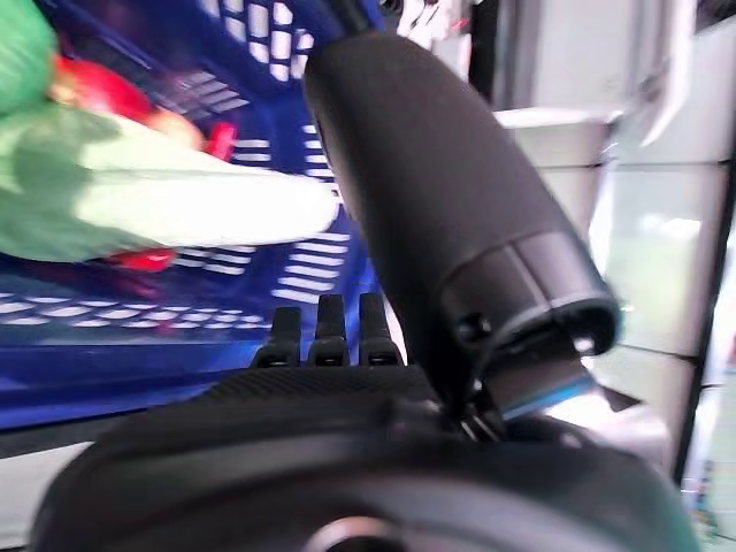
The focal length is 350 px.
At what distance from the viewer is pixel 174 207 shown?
11.54 inches

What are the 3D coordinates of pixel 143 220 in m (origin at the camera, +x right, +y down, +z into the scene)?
(-0.177, -0.041, 0.284)

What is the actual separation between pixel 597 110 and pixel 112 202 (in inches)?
59.10

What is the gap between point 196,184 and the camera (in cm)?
30.3

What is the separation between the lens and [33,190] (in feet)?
0.833

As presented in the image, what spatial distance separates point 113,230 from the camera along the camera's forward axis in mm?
277

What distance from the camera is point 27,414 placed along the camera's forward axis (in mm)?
156

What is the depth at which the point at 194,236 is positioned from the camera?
308 millimetres

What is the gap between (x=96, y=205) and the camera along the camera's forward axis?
0.266 m

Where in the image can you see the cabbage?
(174, 196)

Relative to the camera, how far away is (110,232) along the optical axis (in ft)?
0.909

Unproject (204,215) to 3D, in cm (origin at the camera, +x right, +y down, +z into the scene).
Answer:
(-13.9, -4.8, 30.8)
